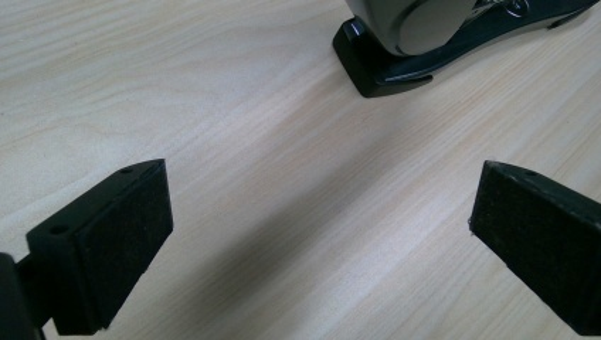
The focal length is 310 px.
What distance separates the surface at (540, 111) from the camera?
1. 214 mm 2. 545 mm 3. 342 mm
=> 1
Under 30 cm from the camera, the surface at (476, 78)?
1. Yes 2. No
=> 1
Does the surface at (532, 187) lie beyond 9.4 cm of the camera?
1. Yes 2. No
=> 2
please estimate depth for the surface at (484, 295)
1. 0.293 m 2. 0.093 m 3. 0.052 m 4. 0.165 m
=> 4
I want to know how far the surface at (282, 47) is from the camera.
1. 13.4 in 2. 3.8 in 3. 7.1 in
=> 3
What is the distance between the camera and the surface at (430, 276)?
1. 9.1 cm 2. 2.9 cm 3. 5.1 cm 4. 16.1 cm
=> 4
